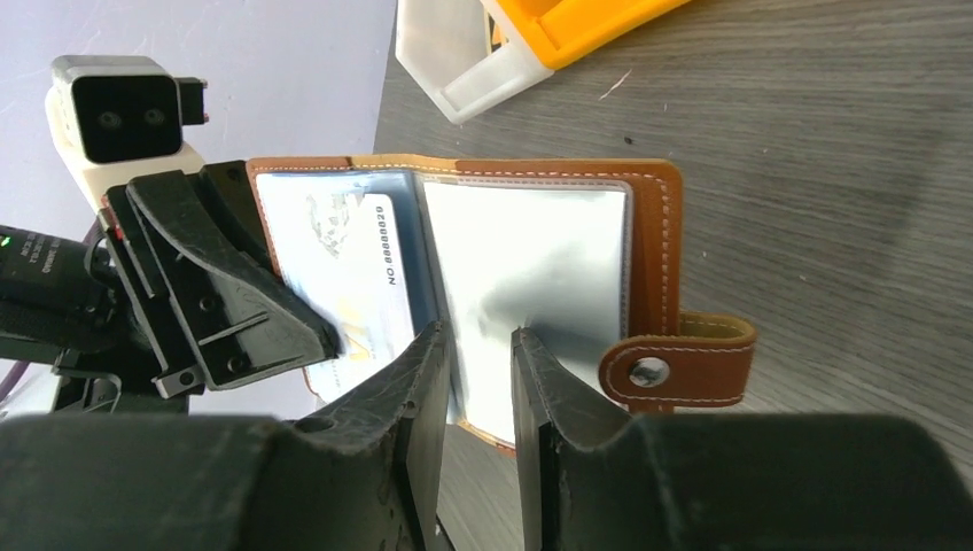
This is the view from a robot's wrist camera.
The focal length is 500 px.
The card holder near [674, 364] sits 5.8 cm from the gripper's fingertips.
